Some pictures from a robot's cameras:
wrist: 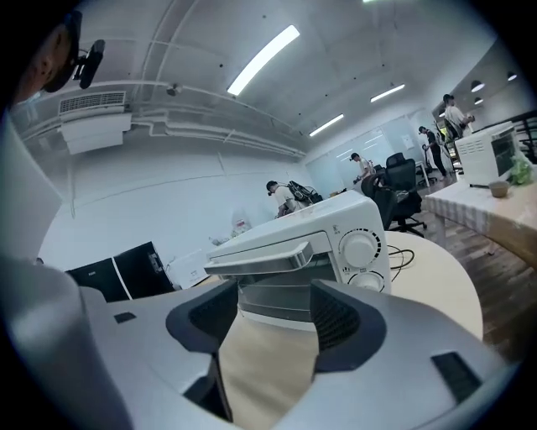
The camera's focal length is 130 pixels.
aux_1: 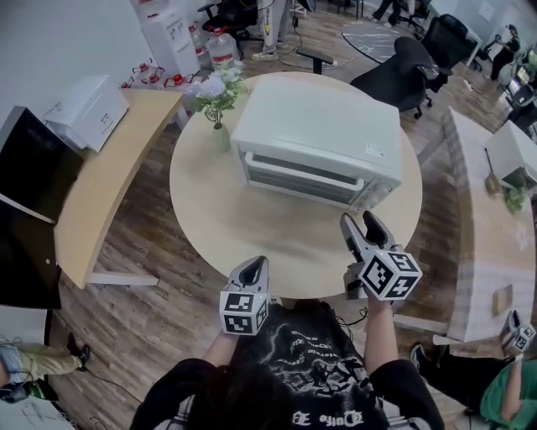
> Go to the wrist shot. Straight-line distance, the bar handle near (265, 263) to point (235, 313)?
0.3 ft
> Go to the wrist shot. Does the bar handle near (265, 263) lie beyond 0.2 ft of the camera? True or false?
True
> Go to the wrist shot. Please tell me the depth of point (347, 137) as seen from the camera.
13.9 ft
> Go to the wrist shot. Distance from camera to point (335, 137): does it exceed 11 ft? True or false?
True
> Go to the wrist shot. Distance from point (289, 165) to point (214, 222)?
13.4 ft
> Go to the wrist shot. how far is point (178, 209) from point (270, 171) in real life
9.8 ft
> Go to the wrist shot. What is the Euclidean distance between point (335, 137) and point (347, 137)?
1.6 ft
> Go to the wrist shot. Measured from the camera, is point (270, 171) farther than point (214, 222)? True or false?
True
